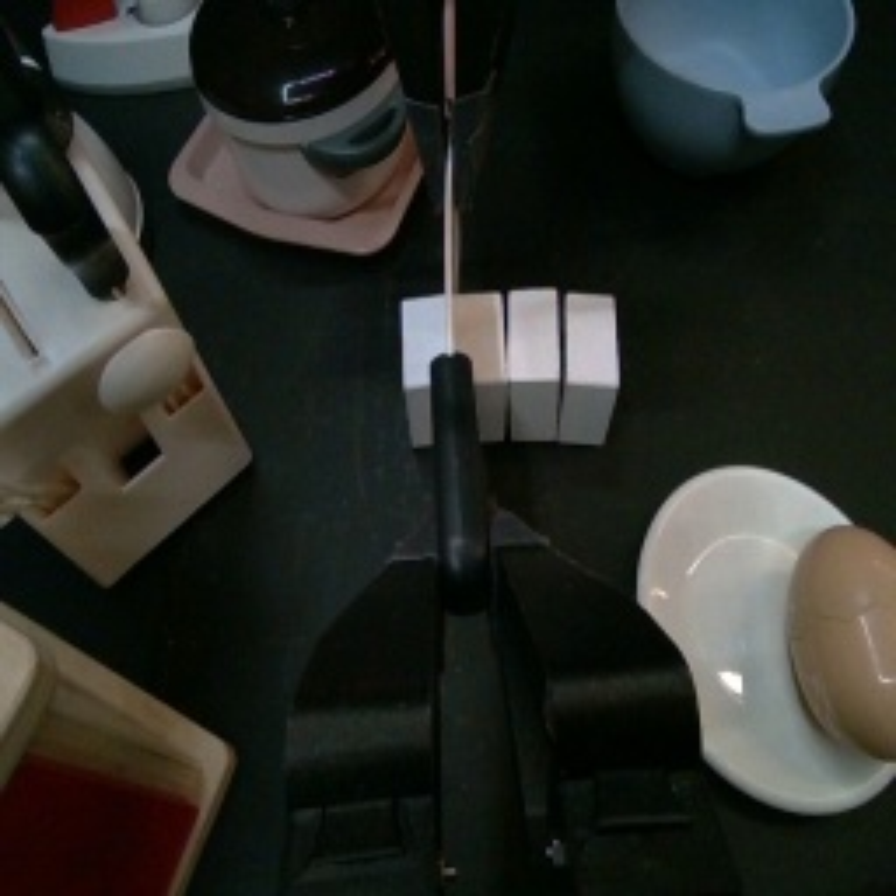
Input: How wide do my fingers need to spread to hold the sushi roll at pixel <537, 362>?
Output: 1.8 cm.
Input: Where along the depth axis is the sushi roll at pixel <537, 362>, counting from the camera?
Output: 19.8 cm.
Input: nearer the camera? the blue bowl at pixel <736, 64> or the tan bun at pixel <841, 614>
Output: The tan bun.
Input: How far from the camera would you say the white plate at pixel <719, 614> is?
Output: 18.8 cm.
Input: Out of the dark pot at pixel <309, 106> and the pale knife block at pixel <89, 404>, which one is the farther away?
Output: The dark pot.
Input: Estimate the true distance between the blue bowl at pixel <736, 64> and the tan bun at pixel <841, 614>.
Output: 24.5 cm.
